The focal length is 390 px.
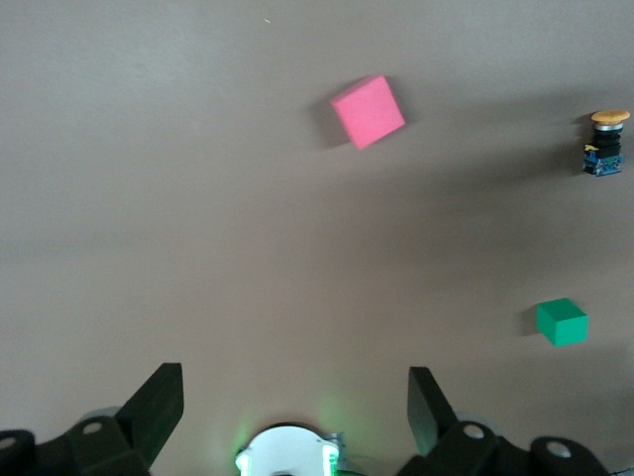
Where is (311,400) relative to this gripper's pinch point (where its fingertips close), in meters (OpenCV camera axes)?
(-0.005, 0.216, 0.511)

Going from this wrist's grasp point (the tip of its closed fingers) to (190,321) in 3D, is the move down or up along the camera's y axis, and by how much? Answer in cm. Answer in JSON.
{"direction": "down", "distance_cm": 6.1}

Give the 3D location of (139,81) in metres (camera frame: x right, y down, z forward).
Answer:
(-0.215, -0.190, 0.453)

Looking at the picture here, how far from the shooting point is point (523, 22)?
452 mm

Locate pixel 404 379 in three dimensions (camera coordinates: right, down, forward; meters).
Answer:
(0.148, 0.239, 0.669)

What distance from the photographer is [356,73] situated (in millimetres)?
464

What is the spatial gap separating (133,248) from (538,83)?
0.58m

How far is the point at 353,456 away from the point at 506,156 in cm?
60.9

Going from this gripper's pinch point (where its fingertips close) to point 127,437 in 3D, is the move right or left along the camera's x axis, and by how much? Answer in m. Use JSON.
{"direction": "left", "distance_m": 0.046}

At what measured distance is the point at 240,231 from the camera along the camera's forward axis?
0.54 m

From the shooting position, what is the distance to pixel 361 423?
2.320 feet

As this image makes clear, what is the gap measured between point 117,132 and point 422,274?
0.46 meters

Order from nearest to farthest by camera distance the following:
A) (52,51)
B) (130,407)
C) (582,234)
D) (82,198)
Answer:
(130,407) → (52,51) → (82,198) → (582,234)

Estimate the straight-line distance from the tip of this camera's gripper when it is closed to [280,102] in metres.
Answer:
0.39

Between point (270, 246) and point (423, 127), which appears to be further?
point (270, 246)

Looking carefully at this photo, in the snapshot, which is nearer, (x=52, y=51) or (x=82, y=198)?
(x=52, y=51)

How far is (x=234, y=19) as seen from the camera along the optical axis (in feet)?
1.42

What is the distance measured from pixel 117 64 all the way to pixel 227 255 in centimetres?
27.1

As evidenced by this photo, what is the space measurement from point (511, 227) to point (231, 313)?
441mm

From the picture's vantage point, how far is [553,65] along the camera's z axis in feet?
1.55

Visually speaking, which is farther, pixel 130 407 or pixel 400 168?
pixel 400 168

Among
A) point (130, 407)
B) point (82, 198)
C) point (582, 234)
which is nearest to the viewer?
point (130, 407)

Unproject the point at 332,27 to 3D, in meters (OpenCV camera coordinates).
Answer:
(0.014, -0.249, 0.442)

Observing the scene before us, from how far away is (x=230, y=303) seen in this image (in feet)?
1.92

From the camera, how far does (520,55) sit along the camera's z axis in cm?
46.7

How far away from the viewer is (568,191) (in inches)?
21.46

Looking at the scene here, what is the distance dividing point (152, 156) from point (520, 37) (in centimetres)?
47.7
